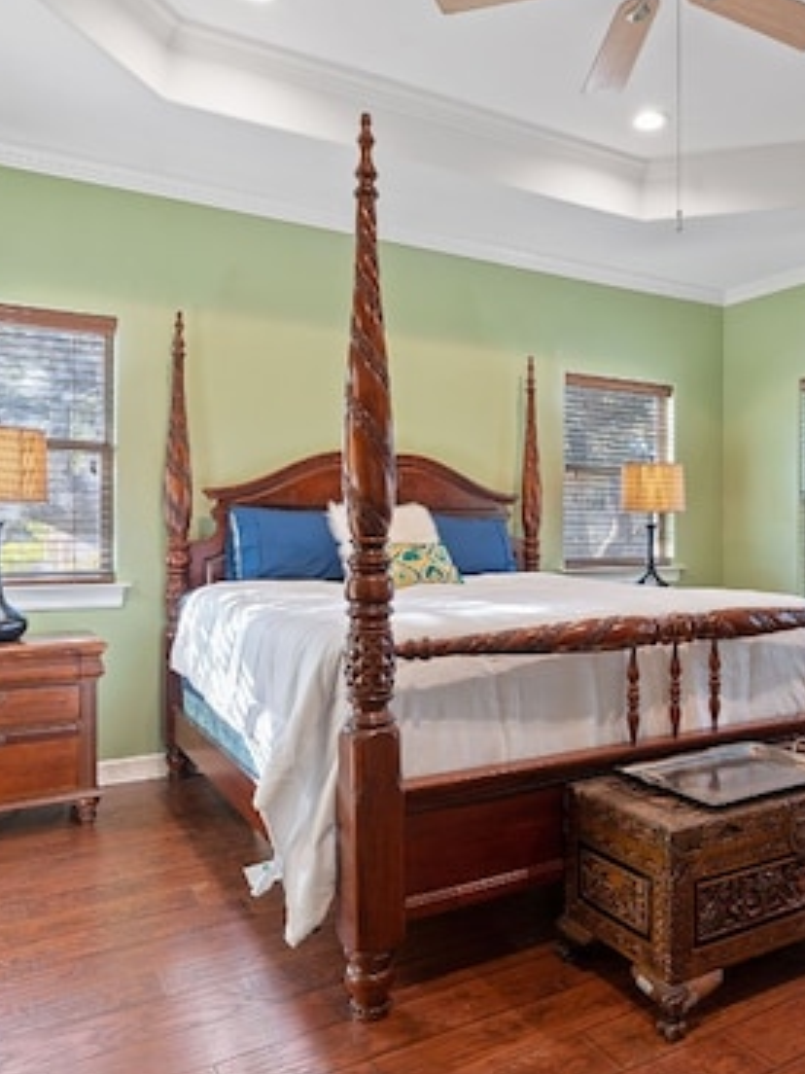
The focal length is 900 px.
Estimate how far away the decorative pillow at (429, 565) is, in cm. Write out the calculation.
Edge pixels: (389, 574), (457, 568)
Real span ≈ 31.2 cm
Span in pixels = √((457 - 389)² + (574 - 568)²) = 68 px
Depth = focal length · real span / span in pixels = 900 · 31.2 / 68 = 412.9 cm
